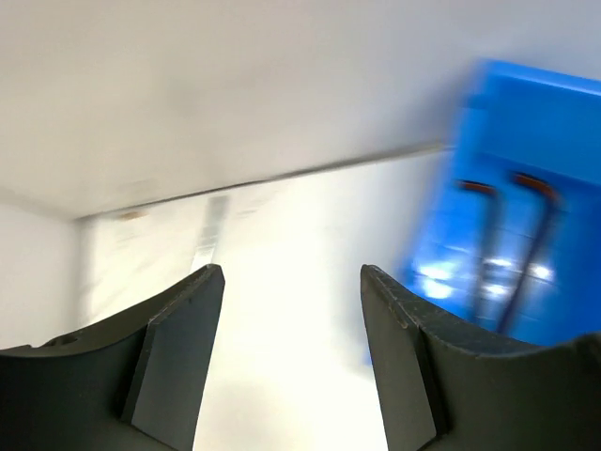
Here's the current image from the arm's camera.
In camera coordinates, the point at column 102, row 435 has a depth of 6.7 cm.
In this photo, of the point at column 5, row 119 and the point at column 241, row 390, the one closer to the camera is the point at column 5, row 119.
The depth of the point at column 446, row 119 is 32.3 cm.
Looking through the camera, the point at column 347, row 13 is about 20.3 cm away.
